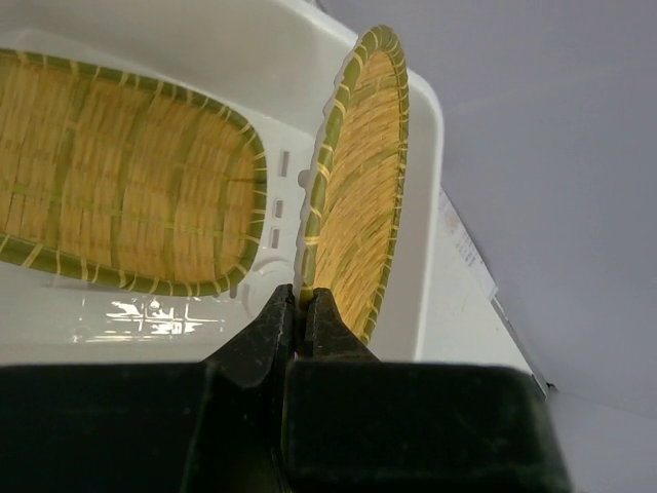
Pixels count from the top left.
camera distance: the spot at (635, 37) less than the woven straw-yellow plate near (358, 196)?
no
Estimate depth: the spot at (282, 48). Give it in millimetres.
292 millimetres
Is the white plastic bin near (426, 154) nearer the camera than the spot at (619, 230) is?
yes
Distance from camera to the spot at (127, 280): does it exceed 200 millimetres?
yes
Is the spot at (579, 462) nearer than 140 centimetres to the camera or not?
yes
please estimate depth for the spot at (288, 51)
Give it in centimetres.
29.6 centimetres
